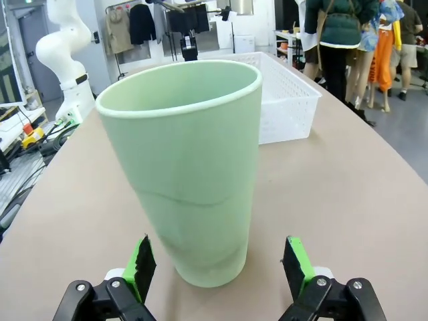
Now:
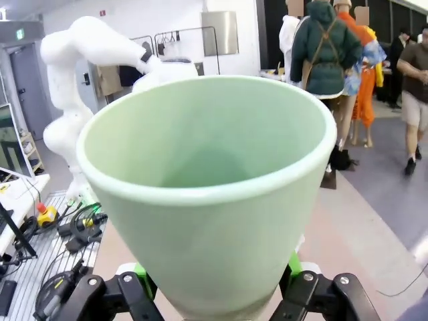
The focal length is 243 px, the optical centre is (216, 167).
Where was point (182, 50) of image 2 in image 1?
hidden
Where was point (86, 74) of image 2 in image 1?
[96, 32]
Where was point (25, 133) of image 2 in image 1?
[31, 90]
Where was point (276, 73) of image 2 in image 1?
[291, 32]
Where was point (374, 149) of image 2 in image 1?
[393, 116]
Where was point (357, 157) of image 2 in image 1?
[374, 119]
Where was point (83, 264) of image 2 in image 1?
hidden
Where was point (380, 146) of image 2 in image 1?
[397, 113]
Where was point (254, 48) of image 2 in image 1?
[269, 10]
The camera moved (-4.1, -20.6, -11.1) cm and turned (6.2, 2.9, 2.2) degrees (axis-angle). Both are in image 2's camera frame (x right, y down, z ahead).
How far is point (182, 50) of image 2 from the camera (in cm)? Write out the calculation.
Same point in image 1: hidden, so can't triangulate
Depth by eye ≈ 349.0 cm
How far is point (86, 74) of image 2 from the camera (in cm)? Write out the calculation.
Same point in image 1: (96, 32)
Lens distortion: too large to triangulate
Depth by eye ≈ 309.9 cm
